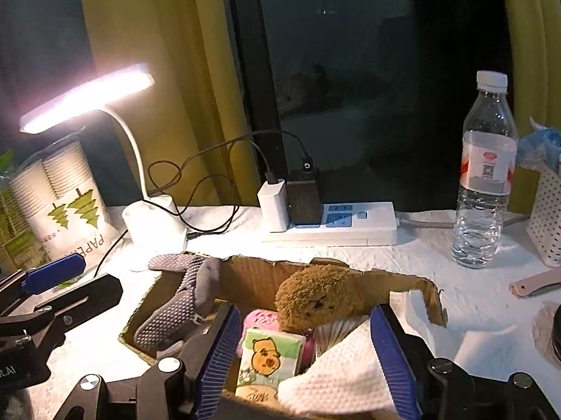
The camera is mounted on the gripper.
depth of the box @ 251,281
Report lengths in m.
0.287 m

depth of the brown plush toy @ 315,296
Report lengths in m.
0.220 m

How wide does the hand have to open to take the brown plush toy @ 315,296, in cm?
4.9 cm

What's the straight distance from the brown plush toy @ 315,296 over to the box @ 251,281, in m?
0.092 m

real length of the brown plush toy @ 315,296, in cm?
7.0 cm

